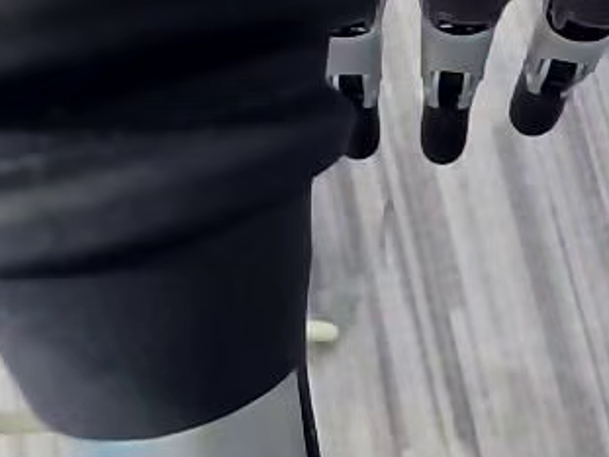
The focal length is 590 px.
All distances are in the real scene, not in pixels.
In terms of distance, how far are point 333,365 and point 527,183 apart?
0.321 metres

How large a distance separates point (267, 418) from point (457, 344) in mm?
596

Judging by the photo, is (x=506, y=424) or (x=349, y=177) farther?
(x=349, y=177)

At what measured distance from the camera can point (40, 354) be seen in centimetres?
6.4

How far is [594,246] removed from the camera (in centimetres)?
54.7

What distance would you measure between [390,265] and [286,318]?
0.638 meters

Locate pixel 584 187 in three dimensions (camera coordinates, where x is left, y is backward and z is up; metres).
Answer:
(-0.277, -0.562, 0.042)

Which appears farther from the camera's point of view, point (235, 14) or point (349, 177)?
point (349, 177)

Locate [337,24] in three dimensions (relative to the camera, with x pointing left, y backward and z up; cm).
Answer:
(-0.4, -6.2, 2.1)

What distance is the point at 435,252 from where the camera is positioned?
2.162ft

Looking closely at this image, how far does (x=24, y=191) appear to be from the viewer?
5.5 centimetres

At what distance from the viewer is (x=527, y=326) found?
22.77 inches

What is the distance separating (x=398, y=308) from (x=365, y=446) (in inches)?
6.63

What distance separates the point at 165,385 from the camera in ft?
0.205

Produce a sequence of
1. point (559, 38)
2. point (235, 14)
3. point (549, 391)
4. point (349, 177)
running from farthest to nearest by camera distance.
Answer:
point (349, 177) > point (549, 391) > point (559, 38) > point (235, 14)

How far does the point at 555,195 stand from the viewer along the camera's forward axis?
57.9 centimetres

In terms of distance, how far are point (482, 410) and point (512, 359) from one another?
0.064 m

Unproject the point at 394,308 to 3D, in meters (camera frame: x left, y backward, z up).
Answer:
(-0.106, -0.684, -0.094)

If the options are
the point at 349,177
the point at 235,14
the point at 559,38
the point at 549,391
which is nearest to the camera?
the point at 235,14

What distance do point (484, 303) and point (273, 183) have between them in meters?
0.594

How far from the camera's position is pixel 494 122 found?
63.5 centimetres

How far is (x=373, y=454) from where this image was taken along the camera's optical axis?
0.675m

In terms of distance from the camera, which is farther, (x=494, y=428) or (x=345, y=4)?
(x=494, y=428)
